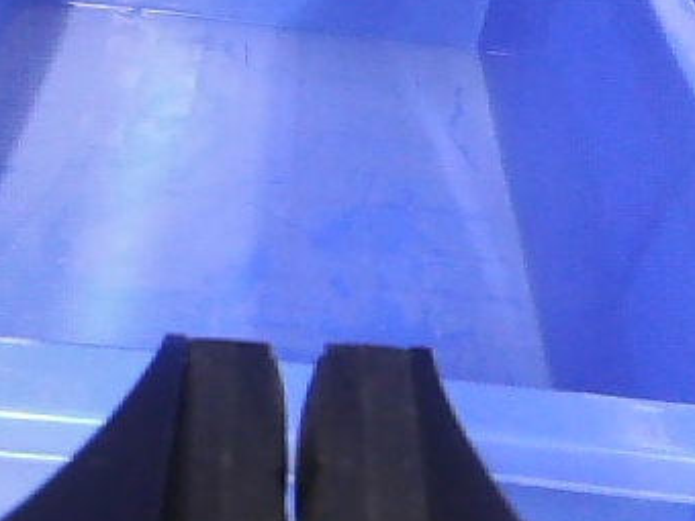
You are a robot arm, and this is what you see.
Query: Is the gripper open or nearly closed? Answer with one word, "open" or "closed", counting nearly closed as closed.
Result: closed
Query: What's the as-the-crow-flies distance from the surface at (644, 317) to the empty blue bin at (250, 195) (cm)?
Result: 23.2
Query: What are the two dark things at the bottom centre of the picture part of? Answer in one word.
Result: gripper
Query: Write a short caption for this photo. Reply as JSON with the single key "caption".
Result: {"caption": "A wrist camera's view of two dark gripper fingers over an empty blue bin"}
